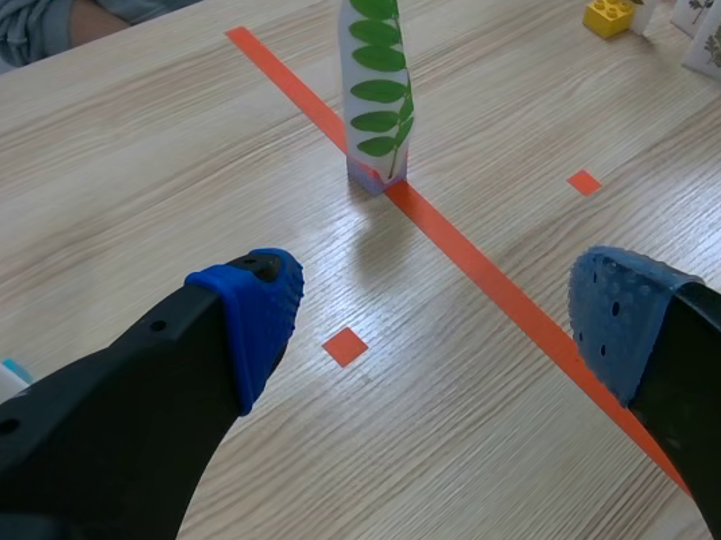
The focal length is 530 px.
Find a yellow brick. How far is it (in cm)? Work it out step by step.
Position in the image: (609, 14)
Edges: (587, 5), (628, 25)
Size in the image = sqrt((628 - 587)**2 + (25 - 5)**2) = 46 px
Real size ~ 4.5 cm
Distance from the camera = focal length * real size / size in the image = 530 * 4.5 / 46 = 51.8 cm
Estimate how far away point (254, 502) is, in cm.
27.0
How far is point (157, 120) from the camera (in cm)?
42.8
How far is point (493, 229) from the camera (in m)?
0.372
